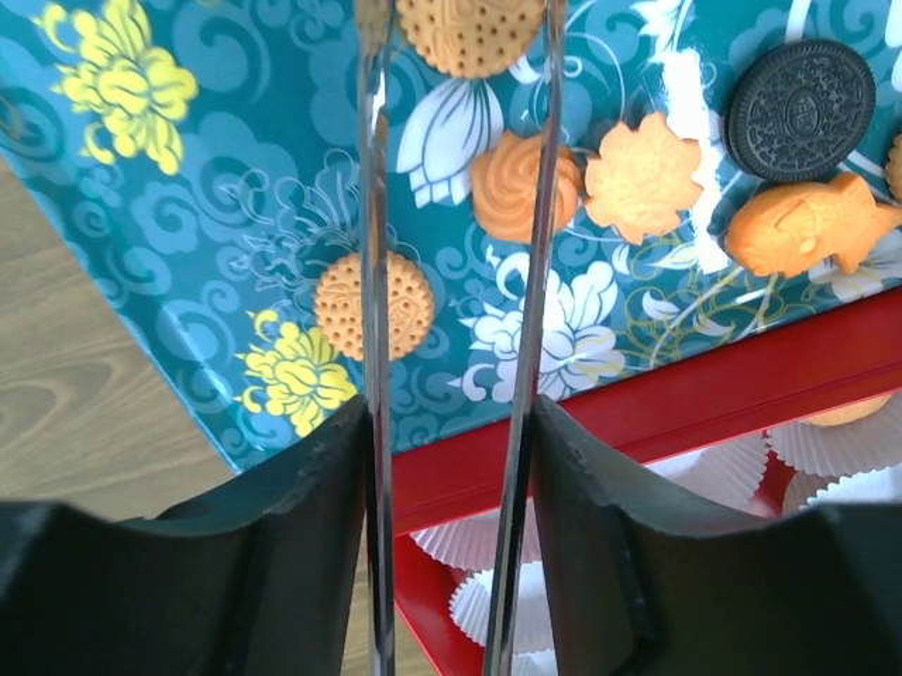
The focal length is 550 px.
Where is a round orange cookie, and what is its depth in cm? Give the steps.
Location: (470, 31)
Endpoints: (408, 40), (532, 40)
Size in pixels = 532 - 408 = 124 px
Physical size ≈ 4.1 cm
Distance = focal length · physical size / size in pixels = 550 · 4.1 / 124 = 18.2 cm
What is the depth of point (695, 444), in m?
0.187
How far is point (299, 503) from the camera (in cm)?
8.1
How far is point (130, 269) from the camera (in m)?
0.230
